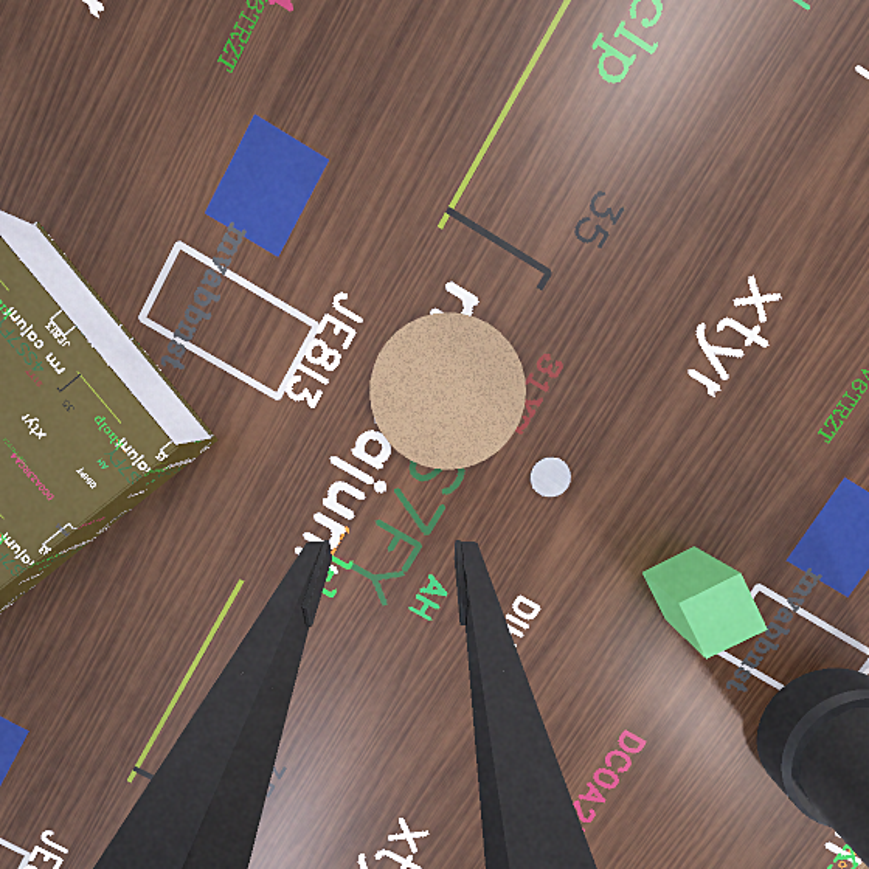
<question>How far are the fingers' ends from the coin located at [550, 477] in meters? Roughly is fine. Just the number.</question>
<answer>0.13</answer>
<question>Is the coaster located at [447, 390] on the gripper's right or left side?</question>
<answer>right</answer>
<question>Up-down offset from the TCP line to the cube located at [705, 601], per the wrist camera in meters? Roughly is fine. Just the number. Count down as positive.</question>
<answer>0.08</answer>
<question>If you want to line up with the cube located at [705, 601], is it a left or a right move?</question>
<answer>right</answer>
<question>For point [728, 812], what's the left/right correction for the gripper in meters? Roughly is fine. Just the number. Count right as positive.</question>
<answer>0.20</answer>
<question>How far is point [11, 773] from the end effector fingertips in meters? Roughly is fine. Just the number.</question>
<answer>0.33</answer>
